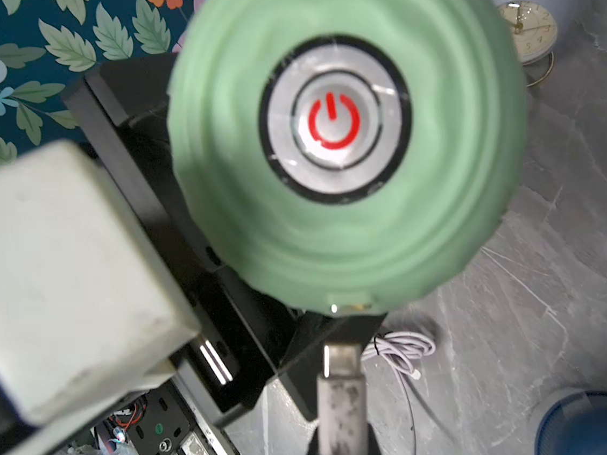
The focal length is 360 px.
Q1. How much greater is the camera distance to the point at (522, 268) than to the point at (360, 107), in mm?
A1. around 260 mm

Q2. Say which is nearer to the lens: the point at (554, 70) or the point at (329, 414).
A2. the point at (329, 414)

Q3. Could you estimate how far the point at (373, 295) is from the camera, in mm?
A3. around 78 mm

Q4. Can you tell if the point at (118, 283) is closer to the camera than the point at (291, 92)? (yes/no)
A4. yes

Q5. Next, the distance between the point at (291, 92) and the point at (360, 107). Measure in mm.
A5. around 14 mm

